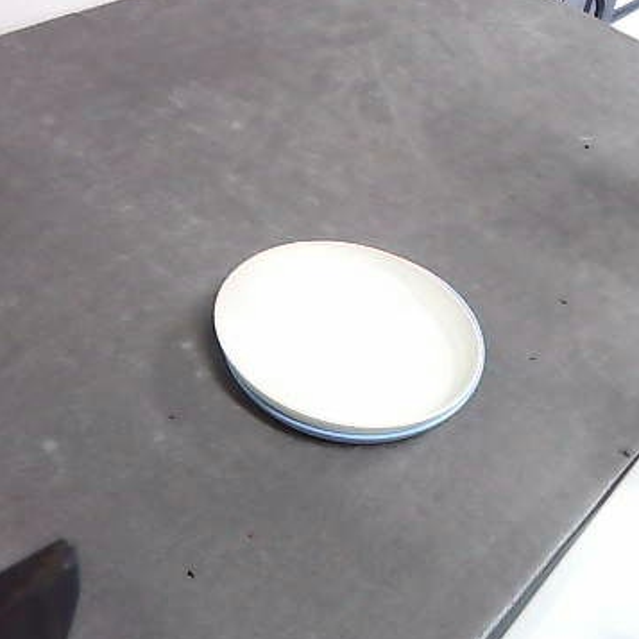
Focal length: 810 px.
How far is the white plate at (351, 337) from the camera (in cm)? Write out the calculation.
Actual size: about 20.0 cm
Edge pixels: (219, 338), (482, 338)
Size in the image = 482 - 219 = 263 px
Distance from the camera = focal length * actual size / size in the image = 810 * 20.0 / 263 = 61.6 cm
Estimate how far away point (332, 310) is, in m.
0.649
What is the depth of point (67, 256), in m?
0.664
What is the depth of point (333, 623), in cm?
48.5
